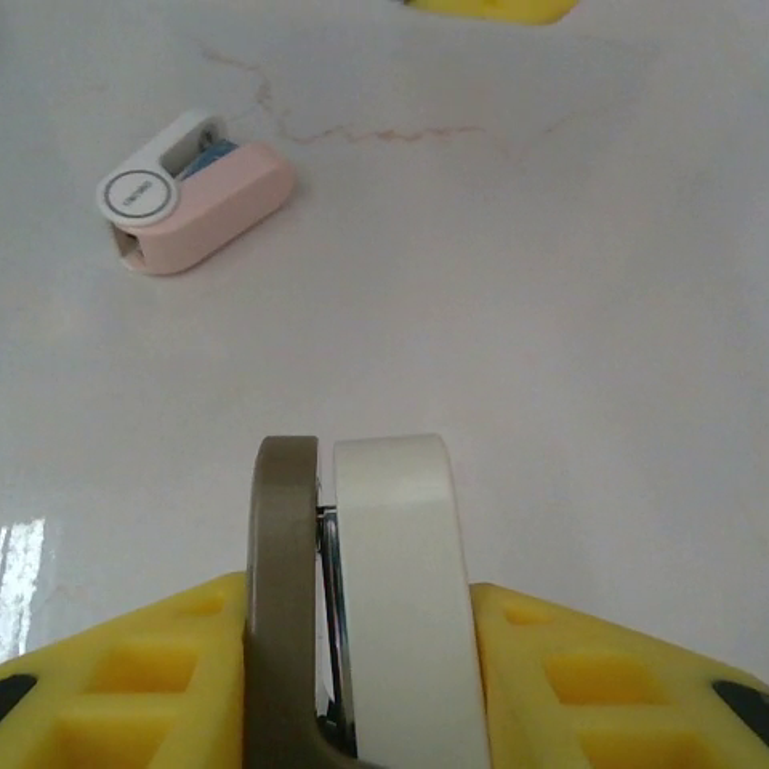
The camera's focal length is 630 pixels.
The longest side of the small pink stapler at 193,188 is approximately 61 mm.
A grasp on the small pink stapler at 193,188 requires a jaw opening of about 42 mm.
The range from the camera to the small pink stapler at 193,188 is 210 mm.
